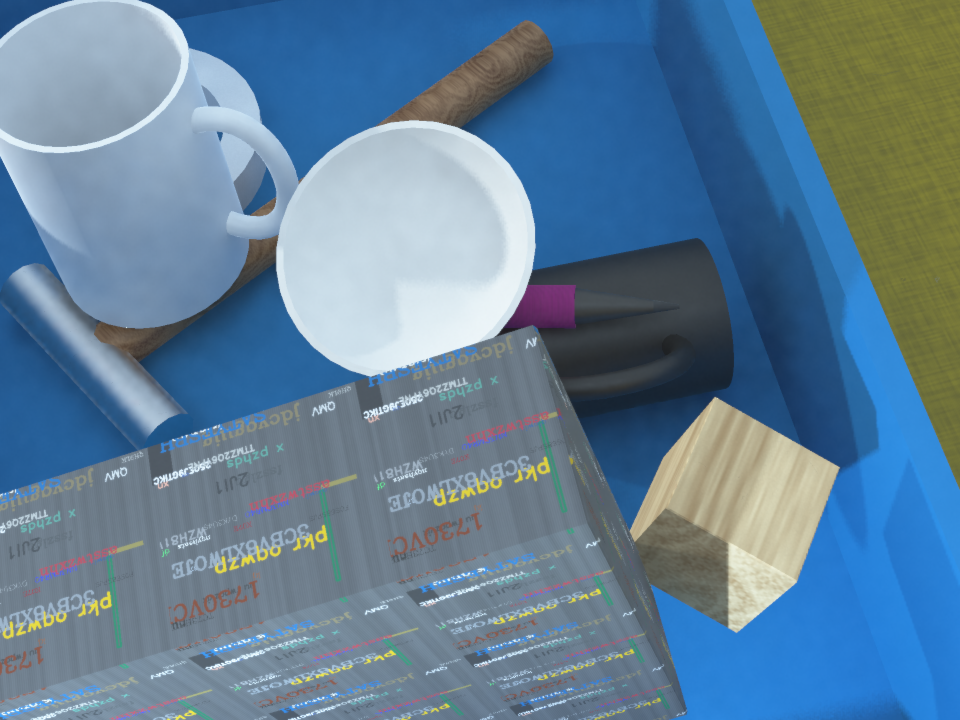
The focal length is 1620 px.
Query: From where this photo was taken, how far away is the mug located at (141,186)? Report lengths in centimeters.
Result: 64
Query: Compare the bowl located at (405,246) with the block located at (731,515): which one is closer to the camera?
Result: block
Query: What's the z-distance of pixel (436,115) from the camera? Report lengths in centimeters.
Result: 78
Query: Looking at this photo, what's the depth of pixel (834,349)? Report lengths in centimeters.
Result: 63
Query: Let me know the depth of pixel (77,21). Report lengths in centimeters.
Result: 67
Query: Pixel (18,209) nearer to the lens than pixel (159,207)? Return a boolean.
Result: False
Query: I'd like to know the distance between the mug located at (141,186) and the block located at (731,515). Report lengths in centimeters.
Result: 27
